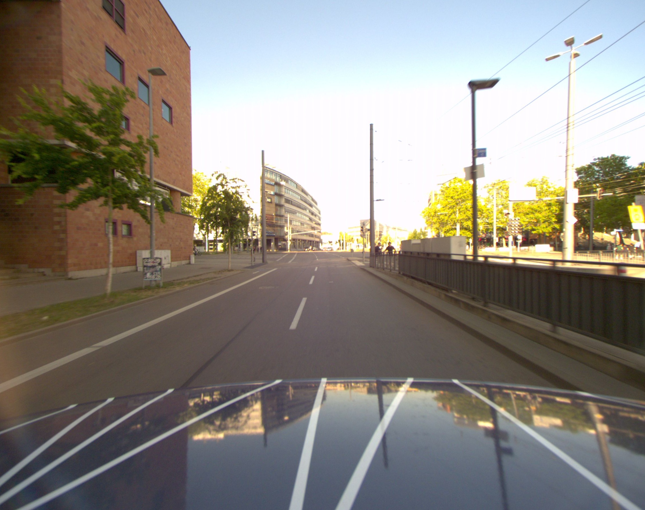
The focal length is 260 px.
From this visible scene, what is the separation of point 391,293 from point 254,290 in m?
5.48

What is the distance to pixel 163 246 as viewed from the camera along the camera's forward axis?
1950 centimetres

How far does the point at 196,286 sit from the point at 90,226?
7.24 meters

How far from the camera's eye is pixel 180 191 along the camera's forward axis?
2191 cm

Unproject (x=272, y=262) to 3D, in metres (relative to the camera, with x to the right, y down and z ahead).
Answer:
(-5.44, 0.80, 27.94)

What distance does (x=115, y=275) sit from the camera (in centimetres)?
1506

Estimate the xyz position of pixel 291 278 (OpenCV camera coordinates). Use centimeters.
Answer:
(-163, 127, 1370)

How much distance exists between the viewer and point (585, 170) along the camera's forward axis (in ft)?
170

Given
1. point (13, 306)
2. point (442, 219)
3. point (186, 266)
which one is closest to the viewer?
point (13, 306)

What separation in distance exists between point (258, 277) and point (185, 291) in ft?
16.0

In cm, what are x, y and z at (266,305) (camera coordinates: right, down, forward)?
(-165, 149, 764)

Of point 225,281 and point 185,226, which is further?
point 185,226

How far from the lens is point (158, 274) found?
10292 mm

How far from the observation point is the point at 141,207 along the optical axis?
921 centimetres

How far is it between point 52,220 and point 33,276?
2.67 meters

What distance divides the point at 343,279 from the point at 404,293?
491 cm

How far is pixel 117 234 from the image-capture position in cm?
1513

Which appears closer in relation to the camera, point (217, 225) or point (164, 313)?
point (164, 313)

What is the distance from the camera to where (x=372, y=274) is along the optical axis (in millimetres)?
13139

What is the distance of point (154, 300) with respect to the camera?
8.66 meters

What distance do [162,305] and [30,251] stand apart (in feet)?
31.4

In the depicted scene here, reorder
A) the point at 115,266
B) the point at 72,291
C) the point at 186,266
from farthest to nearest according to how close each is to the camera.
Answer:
the point at 186,266, the point at 115,266, the point at 72,291

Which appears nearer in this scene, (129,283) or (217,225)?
(129,283)
